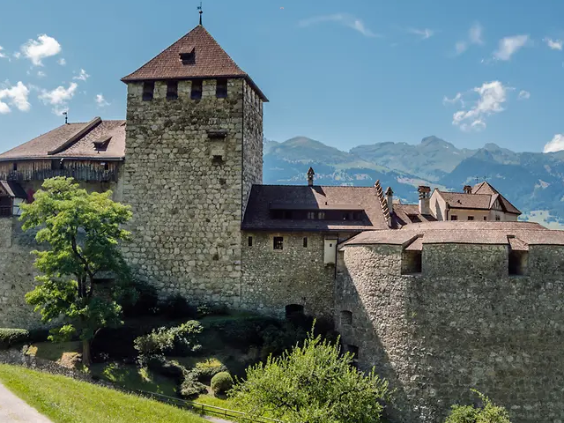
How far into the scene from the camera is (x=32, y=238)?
42807 mm

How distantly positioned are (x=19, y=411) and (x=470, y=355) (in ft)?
75.3

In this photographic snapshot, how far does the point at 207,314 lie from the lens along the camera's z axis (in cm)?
4079

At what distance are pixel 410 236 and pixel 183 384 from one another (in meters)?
16.1

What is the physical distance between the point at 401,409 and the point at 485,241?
10787 millimetres

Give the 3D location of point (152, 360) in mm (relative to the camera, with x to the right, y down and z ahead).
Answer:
(-7895, 9144, 34990)

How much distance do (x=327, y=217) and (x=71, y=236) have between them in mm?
18058

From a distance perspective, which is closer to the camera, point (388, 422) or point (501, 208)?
point (388, 422)

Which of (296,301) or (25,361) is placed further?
(296,301)

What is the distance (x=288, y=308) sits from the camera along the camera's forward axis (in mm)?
41225

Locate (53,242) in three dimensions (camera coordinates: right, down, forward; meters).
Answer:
(-14.08, 1.93, 35.38)

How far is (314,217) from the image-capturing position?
42877 mm

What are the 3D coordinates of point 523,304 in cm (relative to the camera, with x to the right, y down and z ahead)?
(1355, 523, 3193)

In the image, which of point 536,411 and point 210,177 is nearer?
point 536,411

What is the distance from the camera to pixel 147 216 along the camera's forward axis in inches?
1699

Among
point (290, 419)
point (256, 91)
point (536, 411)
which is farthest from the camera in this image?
point (256, 91)

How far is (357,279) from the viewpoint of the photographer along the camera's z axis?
3686cm

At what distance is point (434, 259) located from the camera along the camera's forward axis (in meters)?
33.1

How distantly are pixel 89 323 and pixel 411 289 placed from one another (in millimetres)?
19309

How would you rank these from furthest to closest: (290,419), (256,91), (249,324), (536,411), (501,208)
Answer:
(501,208), (256,91), (249,324), (536,411), (290,419)

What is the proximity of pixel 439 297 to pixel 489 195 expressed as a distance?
30275 mm

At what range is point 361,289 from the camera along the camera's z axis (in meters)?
36.3

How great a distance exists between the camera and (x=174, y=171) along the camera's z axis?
4311 cm
